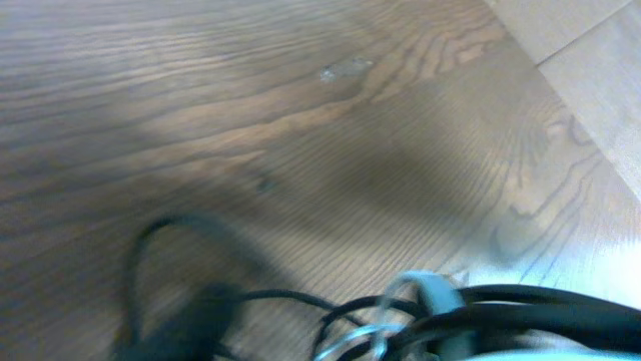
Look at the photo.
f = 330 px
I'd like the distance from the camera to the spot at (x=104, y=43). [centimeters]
It's roughly 21.3 centimeters from the lens.
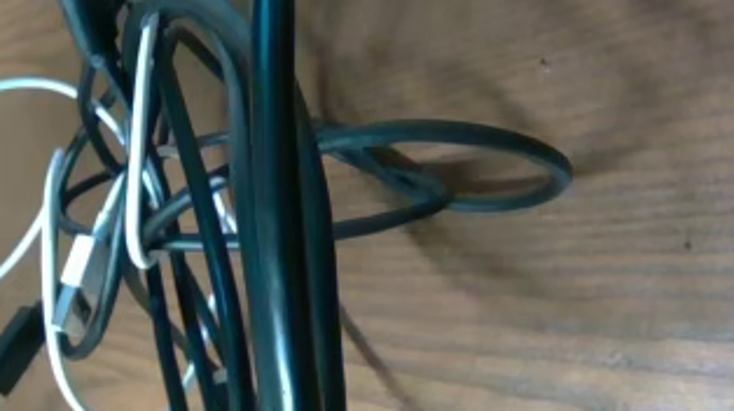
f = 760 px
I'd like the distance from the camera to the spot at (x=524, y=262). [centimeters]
It's roughly 21.9 centimeters from the lens.
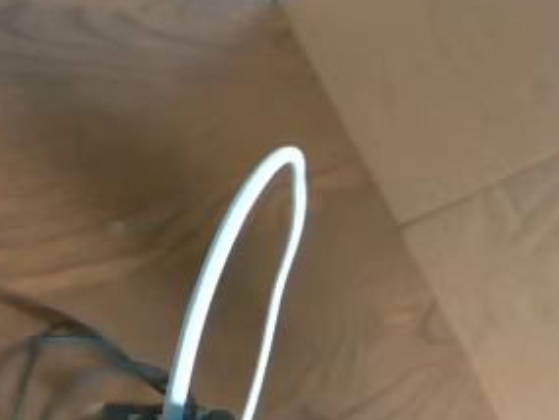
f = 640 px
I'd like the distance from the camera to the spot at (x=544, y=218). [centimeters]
It's roughly 88.4 centimeters from the lens.
